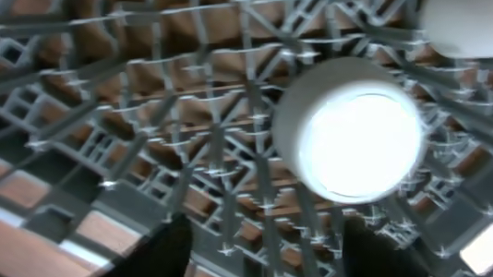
> How about the small white cup at (348, 129), does it exceed 7.8 cm across?
yes
> Give the depth of the small white cup at (348, 129) relative to the camera. Roughly is fine.
roughly 21 cm
